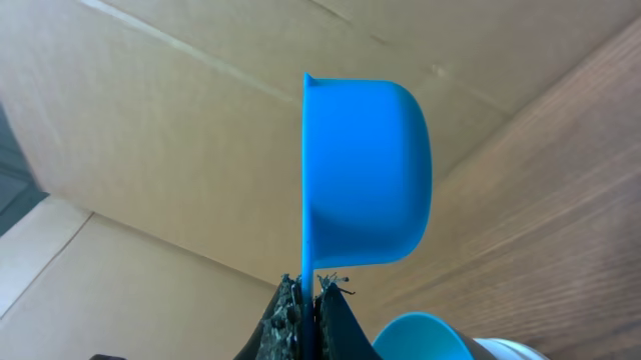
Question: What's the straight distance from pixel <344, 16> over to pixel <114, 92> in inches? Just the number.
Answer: 15.4

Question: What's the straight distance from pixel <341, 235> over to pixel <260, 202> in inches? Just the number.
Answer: 22.1

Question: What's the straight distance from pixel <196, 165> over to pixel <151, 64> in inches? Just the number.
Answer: 7.8

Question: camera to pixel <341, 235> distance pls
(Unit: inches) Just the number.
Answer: 3.6

